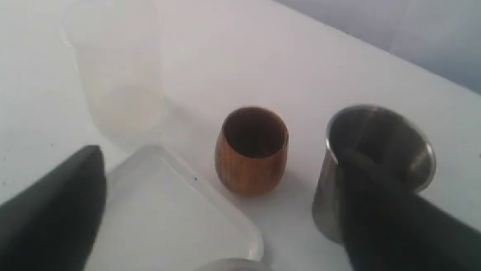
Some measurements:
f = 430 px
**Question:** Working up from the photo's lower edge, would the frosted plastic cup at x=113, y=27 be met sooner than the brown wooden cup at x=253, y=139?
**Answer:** no

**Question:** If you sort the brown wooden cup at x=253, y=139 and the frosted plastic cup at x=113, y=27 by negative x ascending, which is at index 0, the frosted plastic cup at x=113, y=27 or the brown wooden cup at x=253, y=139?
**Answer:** the brown wooden cup

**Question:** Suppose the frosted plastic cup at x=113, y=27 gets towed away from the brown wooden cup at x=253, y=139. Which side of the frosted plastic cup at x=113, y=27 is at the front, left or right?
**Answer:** left

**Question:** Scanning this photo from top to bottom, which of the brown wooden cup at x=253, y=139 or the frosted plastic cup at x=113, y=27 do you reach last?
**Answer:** the brown wooden cup

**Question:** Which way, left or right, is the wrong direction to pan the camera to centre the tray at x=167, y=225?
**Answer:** right

